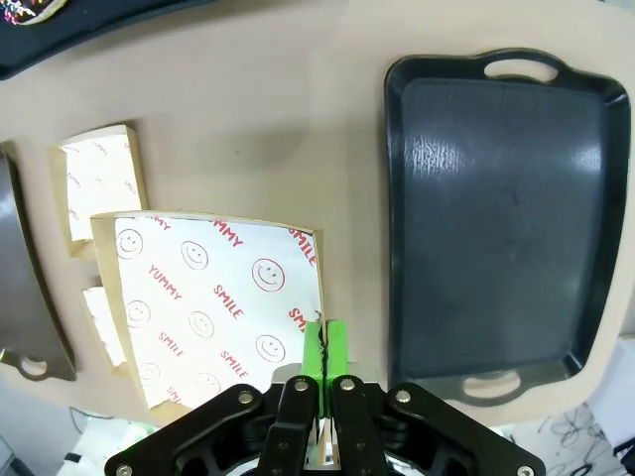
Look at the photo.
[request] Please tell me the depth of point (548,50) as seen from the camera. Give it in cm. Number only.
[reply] 27.8
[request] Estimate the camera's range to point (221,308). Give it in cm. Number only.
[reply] 15.6
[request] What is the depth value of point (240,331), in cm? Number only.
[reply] 15.8
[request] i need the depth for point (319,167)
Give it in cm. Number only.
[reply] 34.3
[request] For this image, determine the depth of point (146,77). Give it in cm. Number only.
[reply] 31.9
